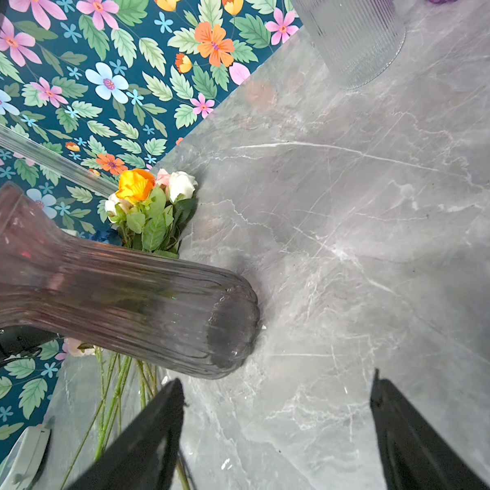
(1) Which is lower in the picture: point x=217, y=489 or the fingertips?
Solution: Point x=217, y=489
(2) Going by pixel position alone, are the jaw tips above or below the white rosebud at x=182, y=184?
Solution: Below
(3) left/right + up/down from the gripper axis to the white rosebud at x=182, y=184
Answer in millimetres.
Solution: Left by 159 mm and down by 54 mm
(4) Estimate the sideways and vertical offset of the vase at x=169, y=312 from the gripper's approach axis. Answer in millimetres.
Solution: Left by 86 mm and down by 66 mm
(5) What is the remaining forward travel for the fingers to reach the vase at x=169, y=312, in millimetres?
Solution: 115 mm
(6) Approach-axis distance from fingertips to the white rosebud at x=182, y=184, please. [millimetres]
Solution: 412 mm
